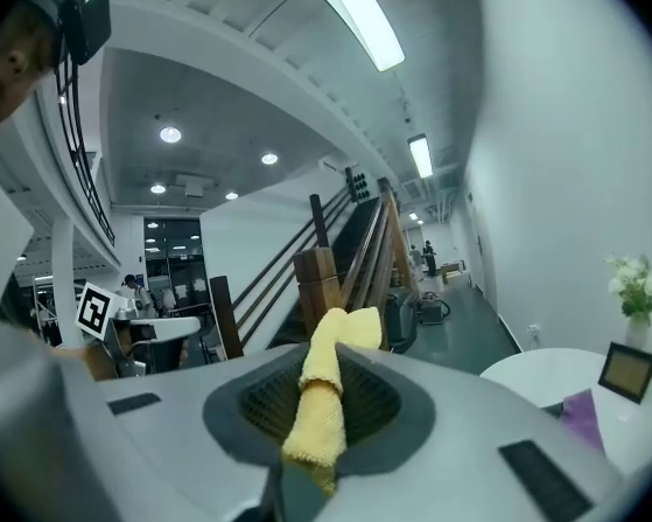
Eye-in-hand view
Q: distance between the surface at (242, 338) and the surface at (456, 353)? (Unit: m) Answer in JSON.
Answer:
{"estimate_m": 2.45}
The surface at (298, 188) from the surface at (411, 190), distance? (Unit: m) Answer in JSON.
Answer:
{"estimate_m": 2.31}
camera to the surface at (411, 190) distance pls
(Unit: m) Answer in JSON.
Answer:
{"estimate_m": 3.31}
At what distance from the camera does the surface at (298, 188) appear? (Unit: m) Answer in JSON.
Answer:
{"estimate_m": 3.06}
